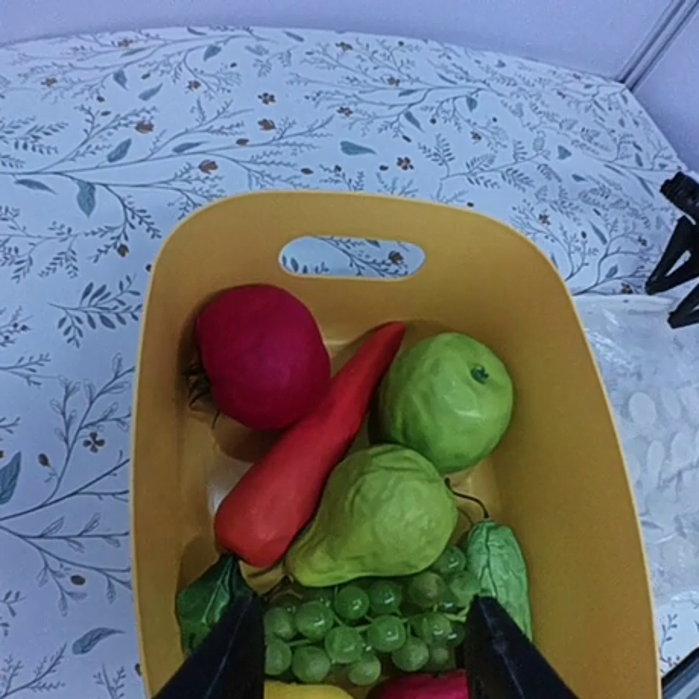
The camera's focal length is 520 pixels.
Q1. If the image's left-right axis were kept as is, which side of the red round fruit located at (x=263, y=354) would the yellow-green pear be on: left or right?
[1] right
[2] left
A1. [1]

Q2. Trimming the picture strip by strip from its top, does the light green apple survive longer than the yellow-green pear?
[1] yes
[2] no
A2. [2]

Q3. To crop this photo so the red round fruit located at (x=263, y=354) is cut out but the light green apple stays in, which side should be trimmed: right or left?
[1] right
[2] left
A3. [2]

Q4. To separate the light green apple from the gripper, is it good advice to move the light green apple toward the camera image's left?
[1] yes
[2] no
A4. [2]

